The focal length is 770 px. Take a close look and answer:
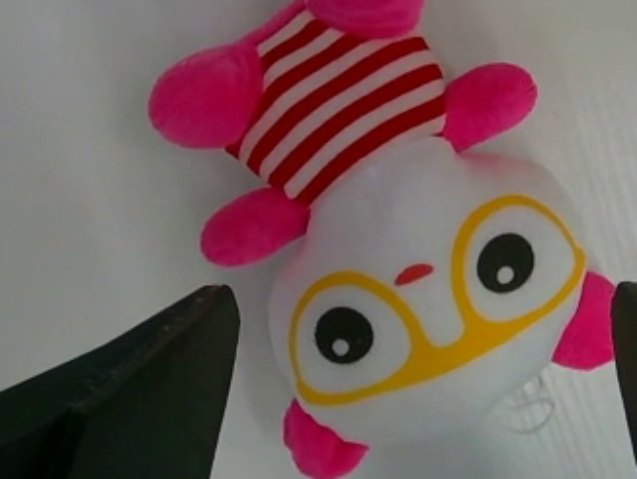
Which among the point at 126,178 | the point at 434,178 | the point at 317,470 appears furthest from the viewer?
the point at 126,178

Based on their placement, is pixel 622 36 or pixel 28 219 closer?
pixel 622 36

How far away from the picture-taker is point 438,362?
0.255 meters

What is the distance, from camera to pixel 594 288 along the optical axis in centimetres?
28.5

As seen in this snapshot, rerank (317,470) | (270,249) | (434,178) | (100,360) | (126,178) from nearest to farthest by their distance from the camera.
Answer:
1. (100,360)
2. (434,178)
3. (270,249)
4. (317,470)
5. (126,178)

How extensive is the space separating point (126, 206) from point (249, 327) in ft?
0.251

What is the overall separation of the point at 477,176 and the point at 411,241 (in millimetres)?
35

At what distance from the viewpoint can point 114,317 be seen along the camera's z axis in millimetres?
358

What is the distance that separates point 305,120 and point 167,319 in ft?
0.501

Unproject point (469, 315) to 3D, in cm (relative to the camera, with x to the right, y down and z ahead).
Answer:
(5.0, 2.5, 25.1)

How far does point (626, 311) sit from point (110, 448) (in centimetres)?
9.0

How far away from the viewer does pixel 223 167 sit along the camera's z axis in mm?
341

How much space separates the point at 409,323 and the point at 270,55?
0.355 ft

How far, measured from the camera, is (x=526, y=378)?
27.6 centimetres

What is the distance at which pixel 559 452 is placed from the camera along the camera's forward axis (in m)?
0.335

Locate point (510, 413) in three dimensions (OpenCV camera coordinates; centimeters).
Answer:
(8.6, 7.8, 33.6)

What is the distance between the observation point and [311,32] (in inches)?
10.81

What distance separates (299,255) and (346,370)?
45mm

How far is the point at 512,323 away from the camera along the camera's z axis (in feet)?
0.837

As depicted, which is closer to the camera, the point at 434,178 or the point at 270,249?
the point at 434,178

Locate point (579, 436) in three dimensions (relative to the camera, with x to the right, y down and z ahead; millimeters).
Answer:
(116, 88, 333)

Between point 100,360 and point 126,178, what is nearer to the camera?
point 100,360

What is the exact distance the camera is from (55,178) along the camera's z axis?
1.161 ft
